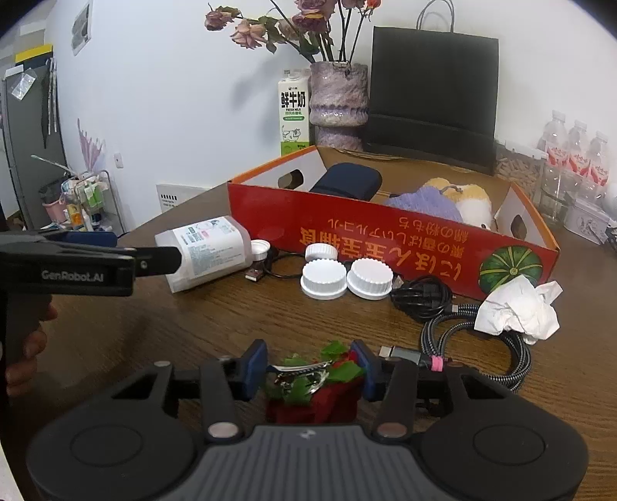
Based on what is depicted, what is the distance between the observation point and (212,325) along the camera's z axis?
215mm

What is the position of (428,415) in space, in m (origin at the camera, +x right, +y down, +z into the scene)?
(0.071, 0.082, 0.147)

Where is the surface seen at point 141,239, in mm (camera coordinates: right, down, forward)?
(-230, -53, 344)

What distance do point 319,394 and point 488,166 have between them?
52.8 cm

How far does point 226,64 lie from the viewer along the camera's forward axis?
0.678m

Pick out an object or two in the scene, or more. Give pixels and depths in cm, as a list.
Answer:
- tissue (516, 308): 17.1 cm
- hair clip (308, 370): 11.8 cm

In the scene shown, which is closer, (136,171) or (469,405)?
(469,405)

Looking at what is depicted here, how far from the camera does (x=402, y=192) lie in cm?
42.5

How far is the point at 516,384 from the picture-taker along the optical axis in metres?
0.146

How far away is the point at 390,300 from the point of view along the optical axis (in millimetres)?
234

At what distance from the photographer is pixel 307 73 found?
542 millimetres

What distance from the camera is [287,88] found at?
55.3cm

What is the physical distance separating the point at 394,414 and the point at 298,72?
708mm

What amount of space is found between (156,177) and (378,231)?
123.4 centimetres

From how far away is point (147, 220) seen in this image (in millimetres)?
1338

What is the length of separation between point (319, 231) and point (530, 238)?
222 mm

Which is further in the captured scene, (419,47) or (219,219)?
(419,47)

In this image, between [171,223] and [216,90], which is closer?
[171,223]
